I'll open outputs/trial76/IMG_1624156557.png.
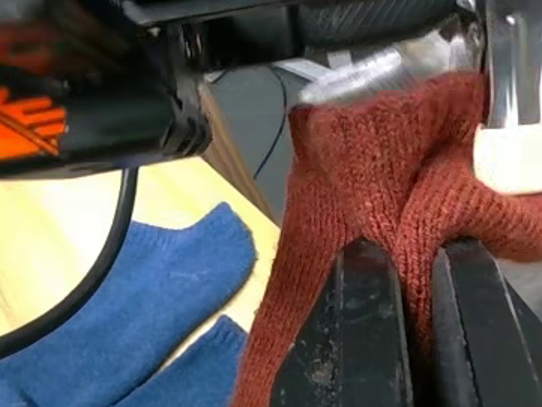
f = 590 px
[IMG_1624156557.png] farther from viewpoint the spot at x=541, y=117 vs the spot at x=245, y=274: The spot at x=245, y=274
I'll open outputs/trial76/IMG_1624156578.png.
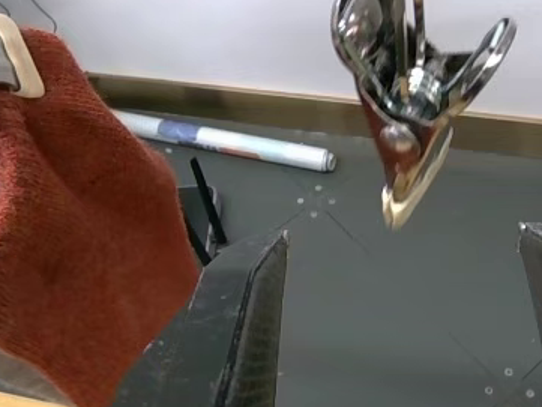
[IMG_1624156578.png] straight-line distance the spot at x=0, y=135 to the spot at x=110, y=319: 3.1 inches
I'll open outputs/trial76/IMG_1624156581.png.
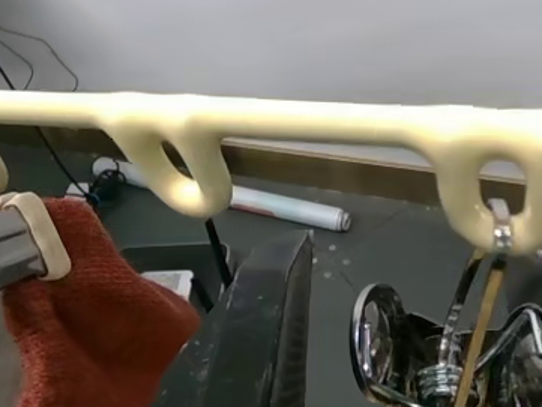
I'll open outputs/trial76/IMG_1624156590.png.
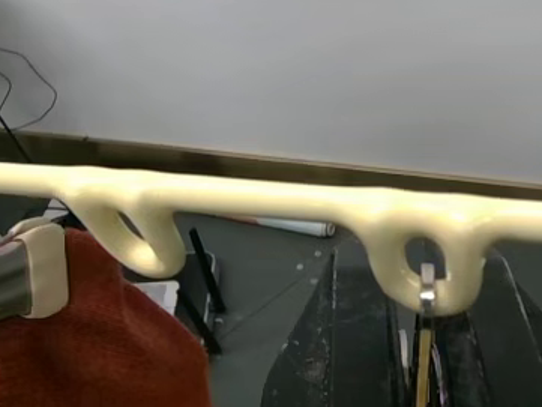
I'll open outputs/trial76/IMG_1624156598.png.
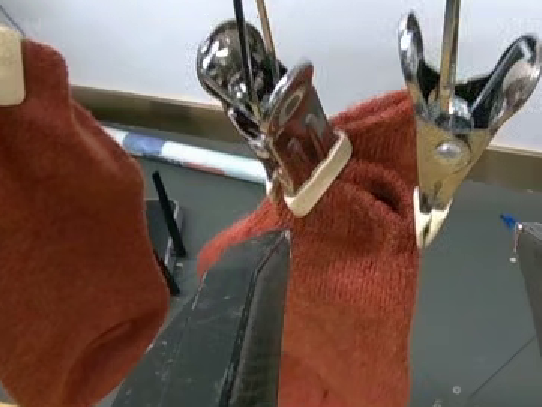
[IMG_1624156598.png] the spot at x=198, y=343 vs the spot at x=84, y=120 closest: The spot at x=198, y=343
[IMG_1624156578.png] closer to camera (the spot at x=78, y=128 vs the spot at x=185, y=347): The spot at x=185, y=347
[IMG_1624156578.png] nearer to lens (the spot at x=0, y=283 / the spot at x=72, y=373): The spot at x=0, y=283
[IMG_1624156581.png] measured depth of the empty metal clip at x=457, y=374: 3.6 inches
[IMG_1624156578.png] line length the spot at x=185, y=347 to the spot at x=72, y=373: 5.9 inches
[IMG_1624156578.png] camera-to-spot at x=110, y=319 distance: 8.6 inches
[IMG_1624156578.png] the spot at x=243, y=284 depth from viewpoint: 3.1 inches
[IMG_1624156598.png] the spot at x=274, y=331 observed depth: 3.3 inches
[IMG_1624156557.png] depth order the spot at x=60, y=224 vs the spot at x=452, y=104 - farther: The spot at x=60, y=224
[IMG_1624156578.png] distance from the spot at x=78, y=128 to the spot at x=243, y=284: 5.2 inches
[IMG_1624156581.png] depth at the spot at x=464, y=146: 2.9 inches
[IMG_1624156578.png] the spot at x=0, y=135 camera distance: 6.7 inches
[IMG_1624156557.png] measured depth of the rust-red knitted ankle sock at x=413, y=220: 3.6 inches
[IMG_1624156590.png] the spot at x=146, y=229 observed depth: 3.2 inches
